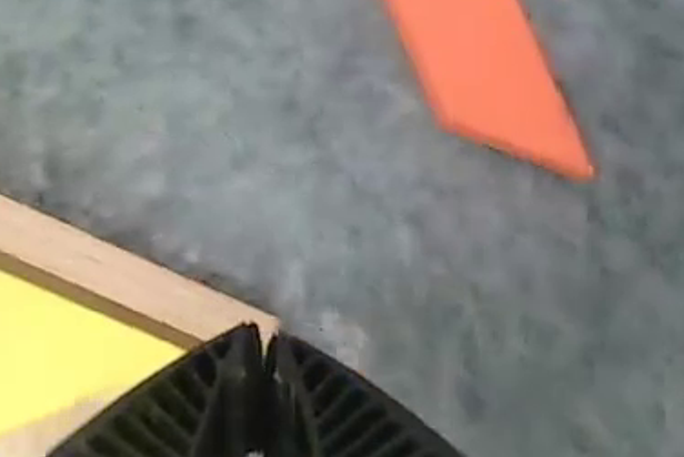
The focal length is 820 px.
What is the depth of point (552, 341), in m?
0.192
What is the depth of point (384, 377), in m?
0.187
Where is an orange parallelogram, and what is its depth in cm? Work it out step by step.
Position in the image: (475, 55)
Edges: (419, 81), (533, 29)
Span in pixels = √((533 - 419)² + (81 - 29)²) = 125 px
Real span ≈ 2.8 cm
Depth = focal length · real span / span in pixels = 820 · 2.8 / 125 = 18.4 cm
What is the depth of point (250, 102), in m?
0.189
